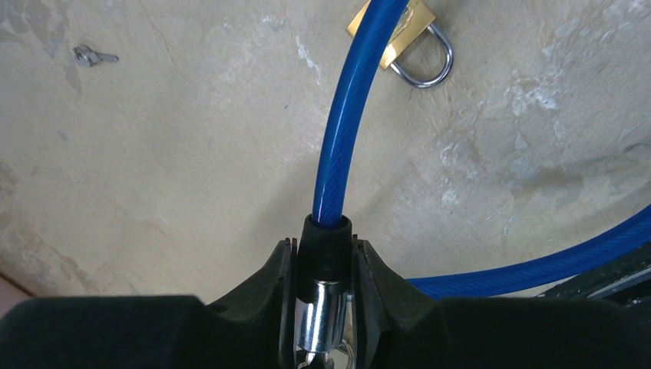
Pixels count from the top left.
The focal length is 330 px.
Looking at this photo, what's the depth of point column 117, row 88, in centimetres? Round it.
25 centimetres
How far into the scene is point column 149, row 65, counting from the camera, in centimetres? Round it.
23 centimetres
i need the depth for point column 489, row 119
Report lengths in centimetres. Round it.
19 centimetres
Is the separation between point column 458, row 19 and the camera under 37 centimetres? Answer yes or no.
yes
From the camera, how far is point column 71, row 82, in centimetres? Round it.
26 centimetres
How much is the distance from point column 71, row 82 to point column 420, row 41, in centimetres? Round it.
26 centimetres
